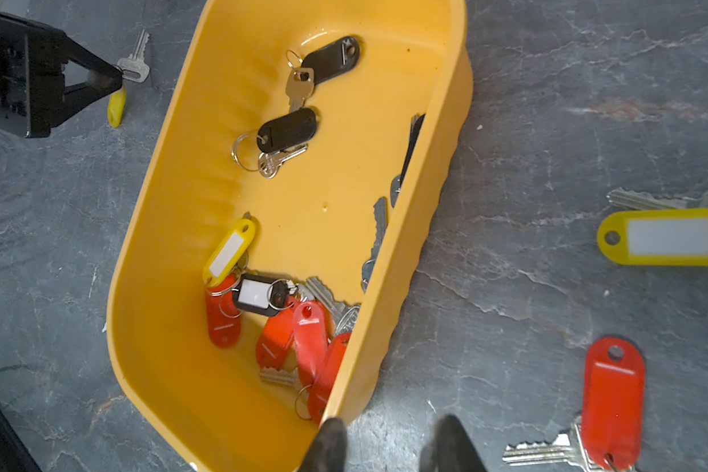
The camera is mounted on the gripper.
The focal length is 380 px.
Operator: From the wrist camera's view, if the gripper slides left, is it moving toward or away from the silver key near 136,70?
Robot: toward
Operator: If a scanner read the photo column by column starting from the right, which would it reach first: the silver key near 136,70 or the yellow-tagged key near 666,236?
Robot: the yellow-tagged key
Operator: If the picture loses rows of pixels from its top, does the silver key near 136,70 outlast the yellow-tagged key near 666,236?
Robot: no
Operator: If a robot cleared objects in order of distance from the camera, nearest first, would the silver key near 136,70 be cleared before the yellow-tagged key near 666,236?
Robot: no
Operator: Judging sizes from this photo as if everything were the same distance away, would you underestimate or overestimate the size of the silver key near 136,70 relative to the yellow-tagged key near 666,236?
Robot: underestimate
